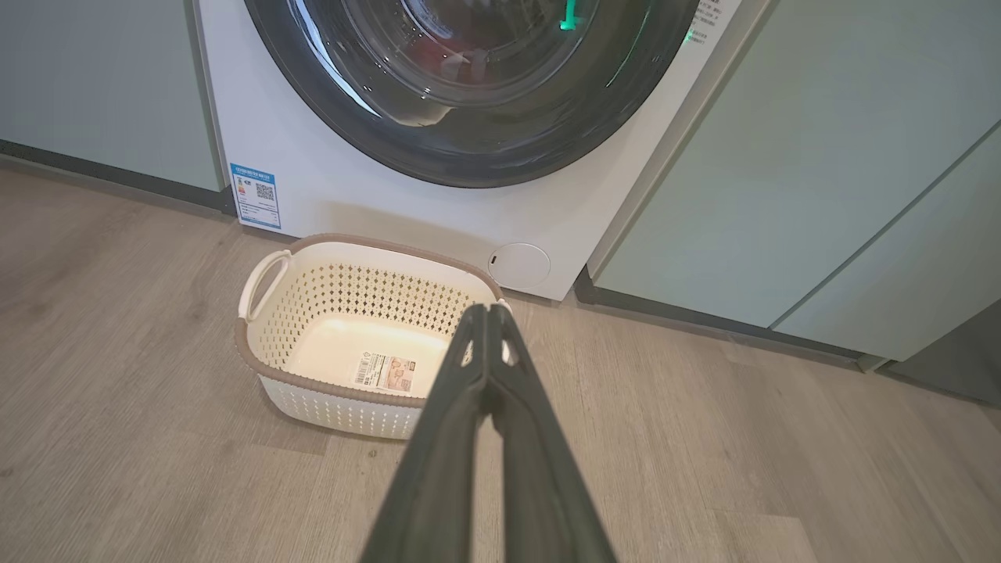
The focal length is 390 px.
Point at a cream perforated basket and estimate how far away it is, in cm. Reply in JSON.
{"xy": [346, 331], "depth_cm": 59.7}
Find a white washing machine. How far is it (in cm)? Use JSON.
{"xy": [439, 126], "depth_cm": 50.2}
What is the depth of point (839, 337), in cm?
81.6
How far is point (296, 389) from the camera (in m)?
0.397
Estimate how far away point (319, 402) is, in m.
0.416
